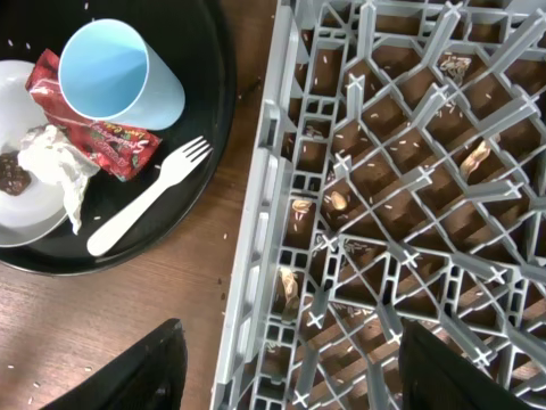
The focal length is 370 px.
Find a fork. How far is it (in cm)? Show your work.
Location: (188, 157)
Opposite edges: (90, 253), (204, 139)
Size in pixels = √((204 - 90)² + (253 - 139)²) = 161 px
Real size ≈ 16.1 cm
Depth = focal length · real size / size in pixels = 370 · 16.1 / 161 = 37.0 cm
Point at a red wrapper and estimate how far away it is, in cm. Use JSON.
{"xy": [120, 146], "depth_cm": 35.1}
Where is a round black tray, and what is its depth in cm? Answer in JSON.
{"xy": [180, 26], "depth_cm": 36.1}
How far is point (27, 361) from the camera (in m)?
0.384
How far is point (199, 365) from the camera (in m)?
0.353
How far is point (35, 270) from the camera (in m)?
0.365
